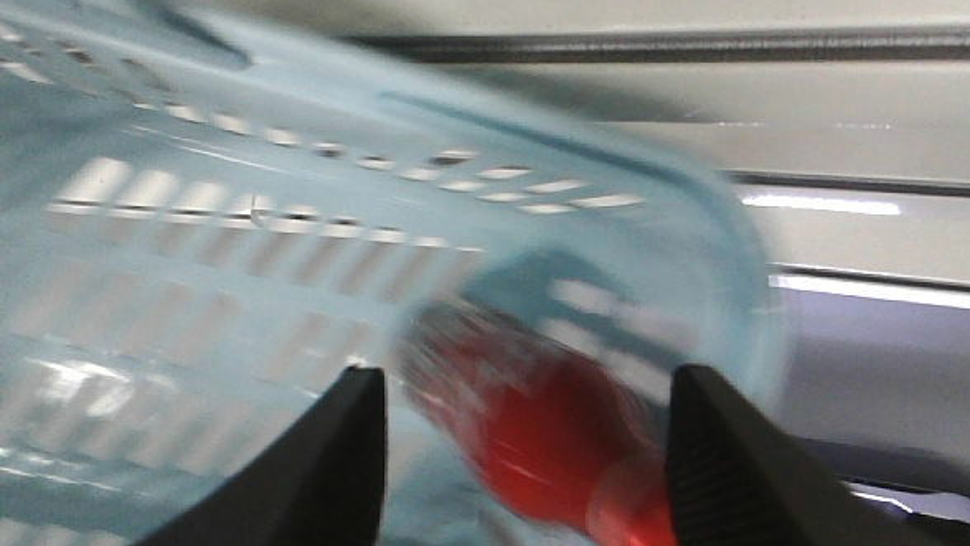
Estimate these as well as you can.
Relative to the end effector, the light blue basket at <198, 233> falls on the left.
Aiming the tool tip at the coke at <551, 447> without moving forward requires 0.7 centimeters to the right and 6.4 centimeters down.
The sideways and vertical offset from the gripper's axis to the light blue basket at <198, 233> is 13.3 centimeters to the left and 5.5 centimeters down.
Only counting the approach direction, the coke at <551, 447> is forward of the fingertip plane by 8.1 centimeters.
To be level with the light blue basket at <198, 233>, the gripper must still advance 21.4 centimeters.
